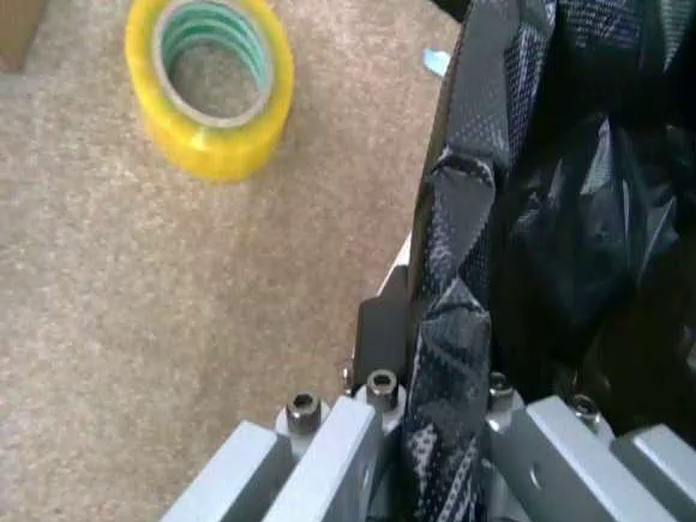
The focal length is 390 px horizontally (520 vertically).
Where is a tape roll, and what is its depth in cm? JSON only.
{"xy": [217, 149], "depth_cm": 29.2}
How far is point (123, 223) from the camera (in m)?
0.29
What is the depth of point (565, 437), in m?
0.07
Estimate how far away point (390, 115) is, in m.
0.40
